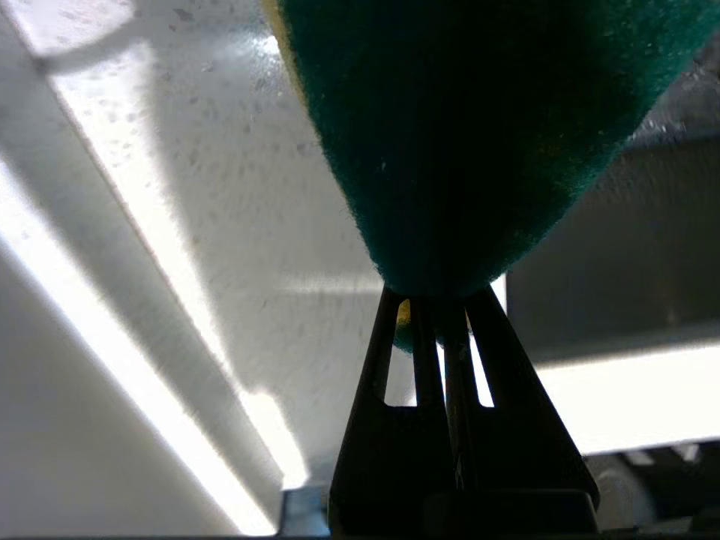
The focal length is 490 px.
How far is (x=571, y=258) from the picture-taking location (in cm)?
32.7

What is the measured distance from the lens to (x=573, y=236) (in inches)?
13.50

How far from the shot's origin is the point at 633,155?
15.59 inches

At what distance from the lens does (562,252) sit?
333 mm
